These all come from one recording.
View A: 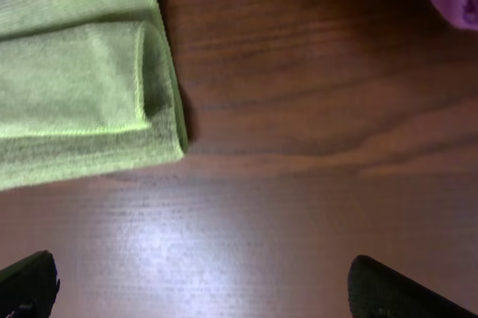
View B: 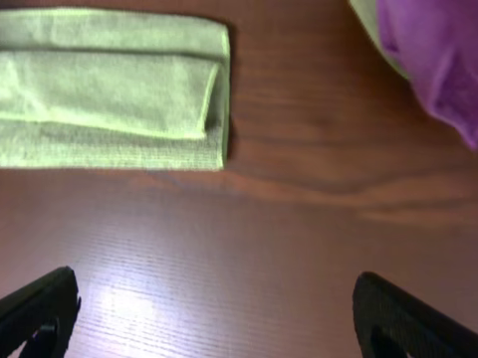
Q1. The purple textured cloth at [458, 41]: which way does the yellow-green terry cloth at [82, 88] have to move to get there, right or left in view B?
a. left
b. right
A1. b

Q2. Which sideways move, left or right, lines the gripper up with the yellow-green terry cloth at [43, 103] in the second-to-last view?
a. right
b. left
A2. b

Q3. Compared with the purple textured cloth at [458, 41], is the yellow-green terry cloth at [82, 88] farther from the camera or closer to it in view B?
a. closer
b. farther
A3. b

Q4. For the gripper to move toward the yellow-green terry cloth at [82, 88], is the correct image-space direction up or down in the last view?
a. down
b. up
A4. b

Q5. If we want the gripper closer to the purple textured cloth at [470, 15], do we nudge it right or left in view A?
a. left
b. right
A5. b

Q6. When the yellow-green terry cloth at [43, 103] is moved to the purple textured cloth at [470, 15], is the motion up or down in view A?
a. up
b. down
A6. a

